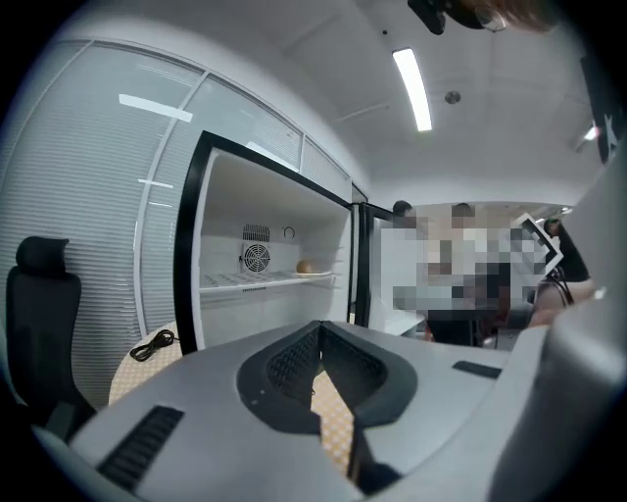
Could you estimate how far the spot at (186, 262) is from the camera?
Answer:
approx. 0.14 meters
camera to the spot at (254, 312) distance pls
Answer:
approx. 0.41 meters
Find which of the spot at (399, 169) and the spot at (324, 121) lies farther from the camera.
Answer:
the spot at (399, 169)
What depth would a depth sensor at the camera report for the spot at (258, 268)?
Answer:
approx. 0.42 meters
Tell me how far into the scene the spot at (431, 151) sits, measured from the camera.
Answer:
approx. 2.13 meters
